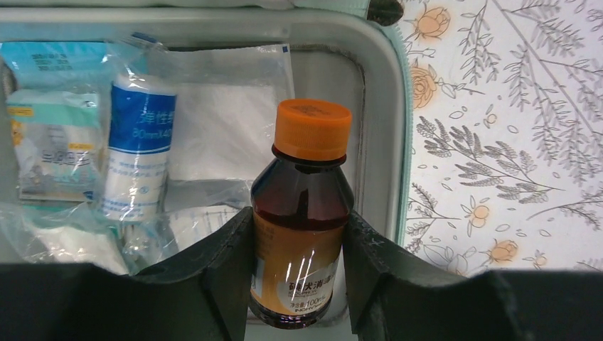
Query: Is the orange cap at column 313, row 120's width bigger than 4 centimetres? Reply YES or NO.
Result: NO
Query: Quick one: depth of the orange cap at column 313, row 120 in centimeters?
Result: 10.4
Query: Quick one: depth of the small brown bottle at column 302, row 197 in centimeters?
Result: 11.1
